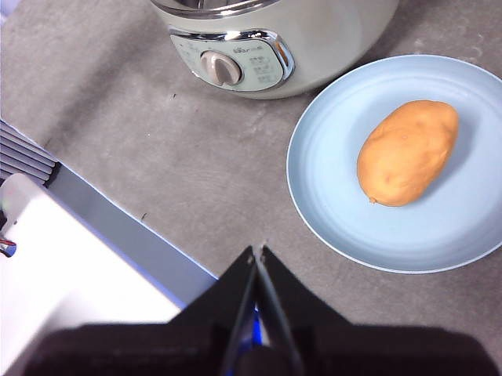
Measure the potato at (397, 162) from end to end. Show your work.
True size: about 9.3 cm
Edges: (368, 196), (448, 104)
Apparent size = sqrt((448 - 368)^2 + (196 - 104)^2) = 122 px
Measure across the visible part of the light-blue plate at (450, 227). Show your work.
True size: about 19.8 cm
Edges: (394, 57), (394, 271)
Apparent size = 271 - 57 = 214 px
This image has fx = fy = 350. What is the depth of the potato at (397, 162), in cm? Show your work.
Distance = focal length * true size / apparent size = 350 * 9.3 / 122 = 26.7 cm
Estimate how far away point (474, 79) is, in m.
0.310
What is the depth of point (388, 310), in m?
0.288
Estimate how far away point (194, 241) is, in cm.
37.1
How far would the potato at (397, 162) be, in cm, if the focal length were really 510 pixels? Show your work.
Distance = focal length * true size / apparent size = 510 * 9.3 / 122 = 38.9 cm
